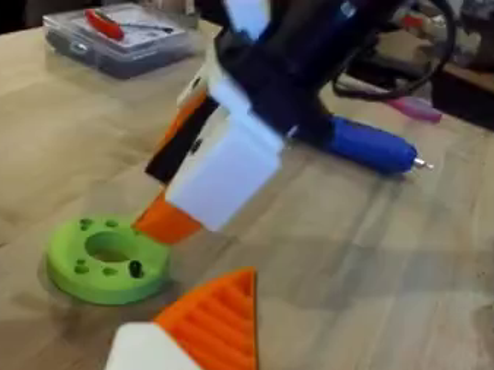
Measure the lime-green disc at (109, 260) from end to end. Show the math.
Actual span ~ 8.5 cm
Edges: (47, 255), (168, 265)
Span in the image = sqrt((168 - 47)**2 + (265 - 255)**2) = 121 px
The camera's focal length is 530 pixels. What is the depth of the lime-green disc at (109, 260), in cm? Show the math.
Distance = focal length * actual span / span in the image = 530 * 8.5 / 121 = 37.2 cm
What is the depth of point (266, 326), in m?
0.398
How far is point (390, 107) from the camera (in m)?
0.874
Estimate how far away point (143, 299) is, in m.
0.390
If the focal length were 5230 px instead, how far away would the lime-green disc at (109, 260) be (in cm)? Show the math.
Distance = focal length * actual span / span in the image = 5230 * 8.5 / 121 = 367.4 cm
